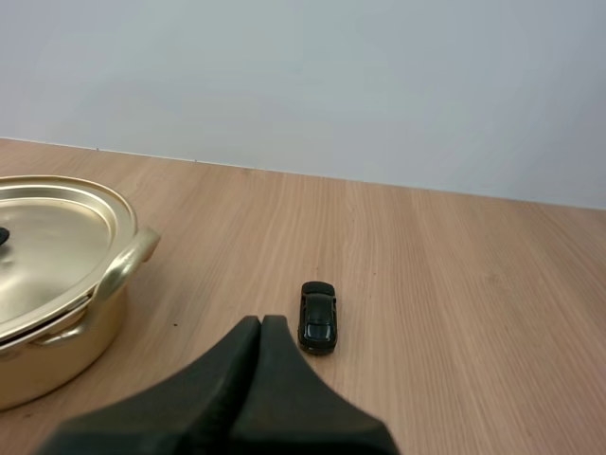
Is the spot at (x=119, y=51) more in the foreground than the small black toy car at (x=317, y=317)?
No
I want to know how far the spot at (x=24, y=355) is from the camera. Answer in metres. Just the number.
0.182
the spot at (x=187, y=118) further from lens than the spot at (x=347, y=22)
Yes
Is the spot at (x=352, y=212) more remote from the camera than the spot at (x=301, y=345)?
Yes
